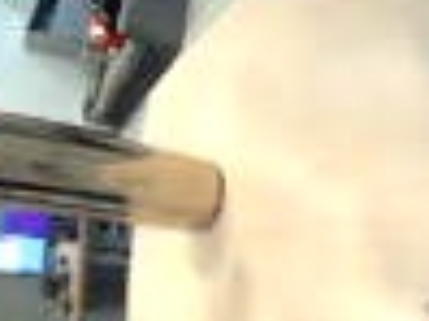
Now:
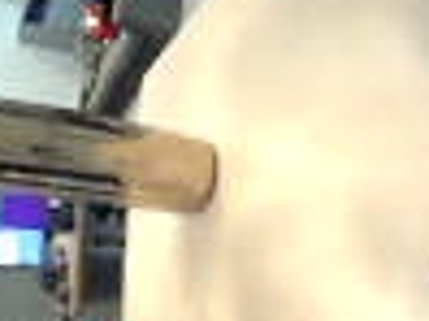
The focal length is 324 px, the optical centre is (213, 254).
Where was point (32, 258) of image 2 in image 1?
[34, 265]
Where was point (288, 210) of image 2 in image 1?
[293, 232]
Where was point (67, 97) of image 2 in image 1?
[71, 103]
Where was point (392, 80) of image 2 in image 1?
[397, 107]
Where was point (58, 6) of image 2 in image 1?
[63, 14]
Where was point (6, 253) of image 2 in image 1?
[7, 260]
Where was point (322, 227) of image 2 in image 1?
[327, 250]
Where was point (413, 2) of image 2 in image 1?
[420, 28]
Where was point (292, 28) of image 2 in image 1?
[298, 49]
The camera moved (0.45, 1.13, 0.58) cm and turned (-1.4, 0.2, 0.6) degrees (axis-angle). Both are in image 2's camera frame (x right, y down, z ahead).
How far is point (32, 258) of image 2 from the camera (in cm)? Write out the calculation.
In image 1: (34, 265)
Lens distortion: too large to triangulate
Depth by eye ≈ 198.7 cm
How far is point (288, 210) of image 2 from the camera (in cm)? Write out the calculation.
In image 1: (293, 232)
Lens distortion: small
Corrected for the turn = (293, 232) rotated by (1.4, -0.2, -0.6) degrees = (292, 223)
Parallax in y = 223 - 210 = 13 px
Pixels from centre = 223 - 254 = -31 px
Depth = (focal length · move down - pixels from centre · move ahead) / parallax = (324 · 1.13 - (-31) · 0.58) / 13 = (366.12 - (-17.98)) / 13 = 384.1 / 13 = 29.5 cm
